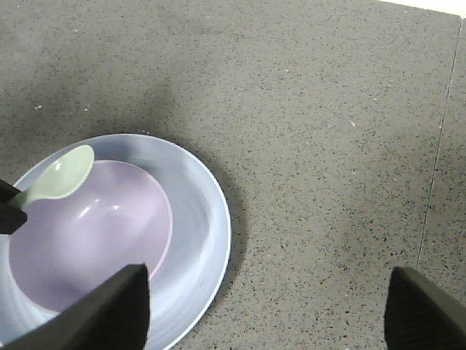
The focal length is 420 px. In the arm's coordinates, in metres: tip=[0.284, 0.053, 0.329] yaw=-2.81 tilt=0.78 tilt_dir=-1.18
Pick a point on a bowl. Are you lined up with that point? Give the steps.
Bowl: at (76, 238)
Spot straight below the gripper: (282, 347)
Gap right in the picture ≈ -0.196 m
Gap up in the picture ≈ 0.095 m
Picture right, in the arm's axes = (cos(yaw), sin(yaw)) = (cos(-2.81), sin(-2.81)) = (-0.946, -0.326)
Picture up, in the arm's axes = (-sin(yaw), cos(yaw)) = (0.326, -0.946)
Move = gap right · picture right + gap up · picture up = -0.196 · (-0.946, -0.326) + 0.095 · (0.326, -0.946) = (0.216, -0.026) m
Goal = tip + move = (0.284, 0.053) + (0.216, -0.026) = (0.500, 0.027) m
Length of the move = √(0.216² + (-0.026)²) = 0.218 m
Lined up (within 0.02 m)? 0.218 ≥ 0.02, so no
